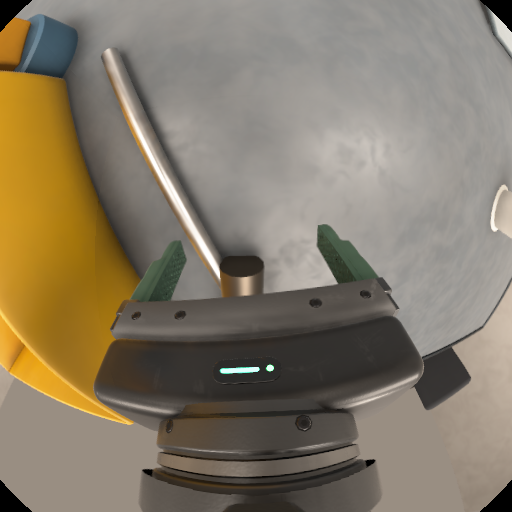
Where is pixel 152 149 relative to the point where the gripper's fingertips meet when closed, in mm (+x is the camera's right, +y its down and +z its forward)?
(-95, -92, -1)

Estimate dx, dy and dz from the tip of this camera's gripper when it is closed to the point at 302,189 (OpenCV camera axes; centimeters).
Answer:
(5.6, -6.2, 4.9)

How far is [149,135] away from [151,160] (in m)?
0.03

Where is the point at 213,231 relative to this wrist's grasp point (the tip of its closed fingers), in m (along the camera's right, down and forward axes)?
(-0.044, -0.017, 0.068)

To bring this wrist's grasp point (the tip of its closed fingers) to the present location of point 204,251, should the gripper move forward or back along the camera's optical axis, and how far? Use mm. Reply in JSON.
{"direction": "forward", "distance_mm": 56}

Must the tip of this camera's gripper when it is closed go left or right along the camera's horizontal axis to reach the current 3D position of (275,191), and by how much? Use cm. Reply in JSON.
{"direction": "right", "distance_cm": 2.6}

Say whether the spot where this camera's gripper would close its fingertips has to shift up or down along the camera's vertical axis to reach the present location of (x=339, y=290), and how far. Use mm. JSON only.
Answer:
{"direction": "down", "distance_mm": 24}

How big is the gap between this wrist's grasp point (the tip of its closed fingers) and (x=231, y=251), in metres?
0.09

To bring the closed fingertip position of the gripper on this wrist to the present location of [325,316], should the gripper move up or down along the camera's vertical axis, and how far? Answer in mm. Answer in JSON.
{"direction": "down", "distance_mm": 31}

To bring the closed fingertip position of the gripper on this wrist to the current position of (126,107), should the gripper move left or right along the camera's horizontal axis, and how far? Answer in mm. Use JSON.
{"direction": "left", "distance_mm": 122}

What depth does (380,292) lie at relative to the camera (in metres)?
0.07

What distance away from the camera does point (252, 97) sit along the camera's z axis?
16.1 centimetres

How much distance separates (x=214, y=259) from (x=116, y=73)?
0.24 metres

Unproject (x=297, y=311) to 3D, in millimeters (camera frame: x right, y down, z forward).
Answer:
(14, 19, 68)

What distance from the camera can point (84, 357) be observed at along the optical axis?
0.12 meters

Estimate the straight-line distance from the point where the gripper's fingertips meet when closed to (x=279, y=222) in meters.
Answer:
0.08

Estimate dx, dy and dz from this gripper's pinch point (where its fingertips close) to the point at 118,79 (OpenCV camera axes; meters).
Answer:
(-0.133, -0.167, -0.046)

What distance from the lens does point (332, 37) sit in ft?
0.39

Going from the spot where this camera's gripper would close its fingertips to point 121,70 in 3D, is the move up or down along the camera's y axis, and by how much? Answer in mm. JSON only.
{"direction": "up", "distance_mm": 179}
